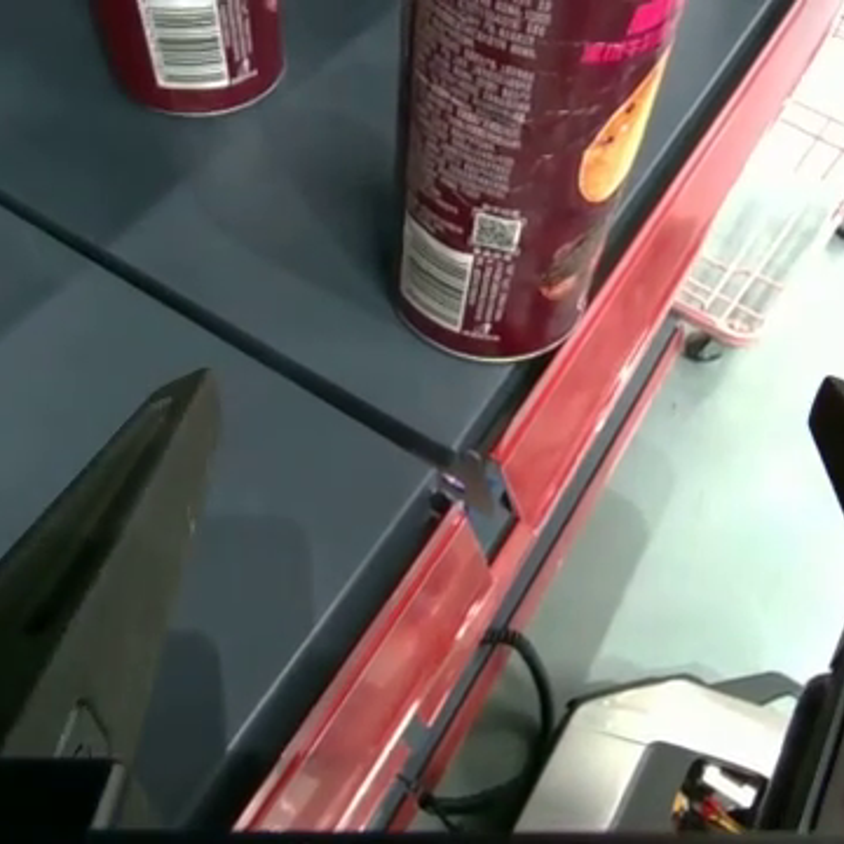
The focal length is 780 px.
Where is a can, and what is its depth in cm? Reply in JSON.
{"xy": [535, 71], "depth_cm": 16.9}
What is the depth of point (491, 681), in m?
1.027
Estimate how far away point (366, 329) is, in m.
0.253
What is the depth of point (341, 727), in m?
0.200
